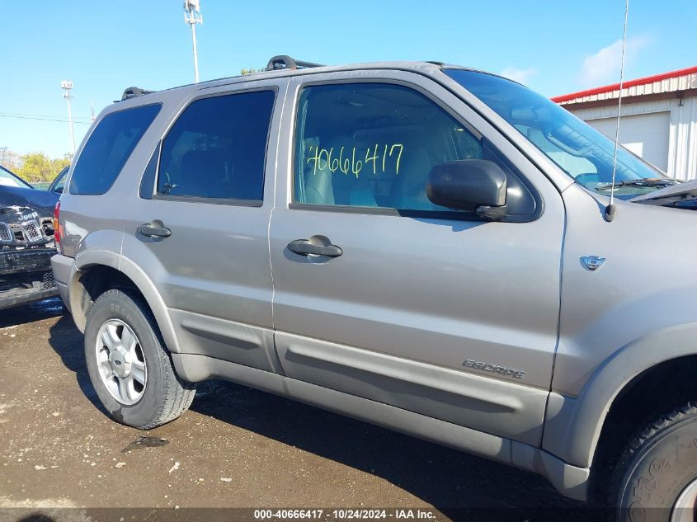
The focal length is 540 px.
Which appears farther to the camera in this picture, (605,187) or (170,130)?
(170,130)

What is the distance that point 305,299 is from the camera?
8.38 ft

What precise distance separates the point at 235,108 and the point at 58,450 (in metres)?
2.30

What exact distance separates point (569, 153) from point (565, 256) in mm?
664

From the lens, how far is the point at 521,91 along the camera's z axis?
9.22 feet

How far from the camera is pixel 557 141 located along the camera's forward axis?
243 centimetres

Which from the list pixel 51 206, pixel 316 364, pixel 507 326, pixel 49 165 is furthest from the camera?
pixel 49 165

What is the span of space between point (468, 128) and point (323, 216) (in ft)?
2.47

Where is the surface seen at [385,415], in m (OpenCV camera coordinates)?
(0.17, 0.69, 2.42)

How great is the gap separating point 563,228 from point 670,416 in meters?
0.73

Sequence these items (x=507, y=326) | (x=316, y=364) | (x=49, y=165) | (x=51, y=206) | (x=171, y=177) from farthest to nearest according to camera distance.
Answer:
(x=49, y=165) > (x=51, y=206) > (x=171, y=177) > (x=316, y=364) > (x=507, y=326)

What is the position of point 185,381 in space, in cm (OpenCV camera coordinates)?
(-102, 75, 338)

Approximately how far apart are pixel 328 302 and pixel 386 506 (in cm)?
106

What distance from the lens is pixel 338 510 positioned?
8.59ft

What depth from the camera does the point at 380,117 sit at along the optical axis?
254cm

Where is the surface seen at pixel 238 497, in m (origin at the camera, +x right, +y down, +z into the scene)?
(-0.56, 1.20, 2.75)

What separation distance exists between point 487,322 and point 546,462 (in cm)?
56

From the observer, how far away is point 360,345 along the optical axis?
2404mm

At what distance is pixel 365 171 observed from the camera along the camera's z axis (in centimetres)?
253

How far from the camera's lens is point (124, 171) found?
3439 mm

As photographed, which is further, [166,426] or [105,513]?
[166,426]

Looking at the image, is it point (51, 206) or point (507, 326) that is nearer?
point (507, 326)

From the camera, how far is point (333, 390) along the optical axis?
2572mm
